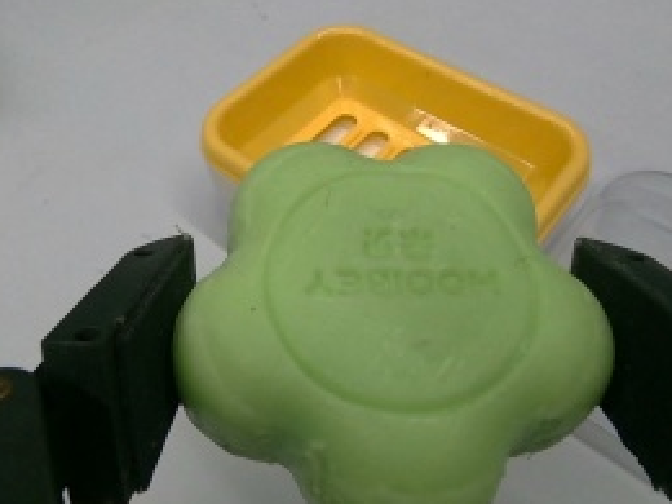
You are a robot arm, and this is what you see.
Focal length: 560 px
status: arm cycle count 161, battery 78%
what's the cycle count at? 161 cycles
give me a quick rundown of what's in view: A green flower-shaped bar of soap with embossed lettering sits between two black gripper fingers. Behind it is a yellow soap dish with drain slots, on a plain pale grey surface. Part of something clear and plastic shows at the right edge.
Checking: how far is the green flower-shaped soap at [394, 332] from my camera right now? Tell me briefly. Looks like 6.9 cm.
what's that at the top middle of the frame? It's a yellow soap dish with slots in the bottom.
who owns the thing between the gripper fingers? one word Unknown
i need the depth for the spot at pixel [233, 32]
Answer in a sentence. It's roughly 30.5 cm from the lens.
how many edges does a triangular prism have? 9 edges
